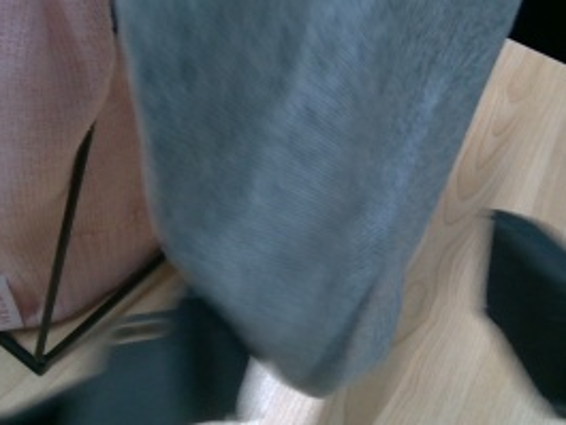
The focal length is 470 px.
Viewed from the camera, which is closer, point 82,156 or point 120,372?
point 120,372

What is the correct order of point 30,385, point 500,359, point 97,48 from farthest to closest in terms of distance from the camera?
1. point 500,359
2. point 30,385
3. point 97,48

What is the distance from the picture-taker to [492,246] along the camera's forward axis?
8.3 centimetres

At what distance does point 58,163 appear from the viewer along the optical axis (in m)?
0.15

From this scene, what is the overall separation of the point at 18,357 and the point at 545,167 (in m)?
0.36

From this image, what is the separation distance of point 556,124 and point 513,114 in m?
0.04

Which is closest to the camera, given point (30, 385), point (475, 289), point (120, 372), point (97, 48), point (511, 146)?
point (120, 372)

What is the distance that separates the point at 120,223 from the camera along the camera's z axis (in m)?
0.21

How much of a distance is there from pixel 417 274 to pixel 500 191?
0.11m

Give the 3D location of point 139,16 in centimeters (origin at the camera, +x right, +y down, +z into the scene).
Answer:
(-2.1, -2.9, 7.1)

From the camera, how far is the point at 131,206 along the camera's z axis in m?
0.21

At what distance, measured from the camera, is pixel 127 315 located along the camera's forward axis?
0.23 metres

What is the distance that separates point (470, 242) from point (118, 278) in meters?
0.21

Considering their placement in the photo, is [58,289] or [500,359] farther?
[500,359]

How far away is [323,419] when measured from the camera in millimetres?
208

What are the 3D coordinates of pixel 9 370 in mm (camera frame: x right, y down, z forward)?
(-116, 68, 208)

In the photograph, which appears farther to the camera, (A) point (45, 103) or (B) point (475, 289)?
(B) point (475, 289)

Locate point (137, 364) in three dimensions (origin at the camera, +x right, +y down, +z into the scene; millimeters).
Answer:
(-19, 21, 64)

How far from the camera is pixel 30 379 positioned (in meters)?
0.21

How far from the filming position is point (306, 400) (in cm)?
21.2

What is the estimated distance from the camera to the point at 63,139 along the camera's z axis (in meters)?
0.14

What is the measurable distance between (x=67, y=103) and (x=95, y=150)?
1.45 inches

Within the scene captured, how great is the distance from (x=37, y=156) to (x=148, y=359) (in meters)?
0.10
